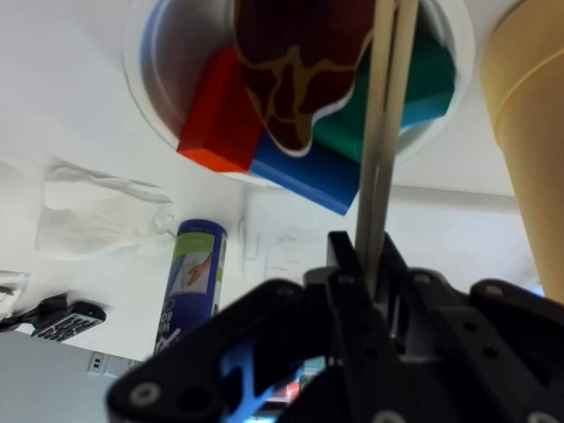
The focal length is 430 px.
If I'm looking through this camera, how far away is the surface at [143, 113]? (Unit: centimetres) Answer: 20.1 centimeters.
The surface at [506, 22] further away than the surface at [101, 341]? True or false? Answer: False.
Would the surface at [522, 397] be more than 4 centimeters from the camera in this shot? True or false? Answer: True.
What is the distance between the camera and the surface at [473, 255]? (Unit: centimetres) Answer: 43.2 centimeters.
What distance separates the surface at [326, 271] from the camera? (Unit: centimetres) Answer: 14.3 centimeters.
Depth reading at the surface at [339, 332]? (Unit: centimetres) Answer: 9.6 centimeters.
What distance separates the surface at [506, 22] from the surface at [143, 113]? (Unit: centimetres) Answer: 18.2 centimeters.
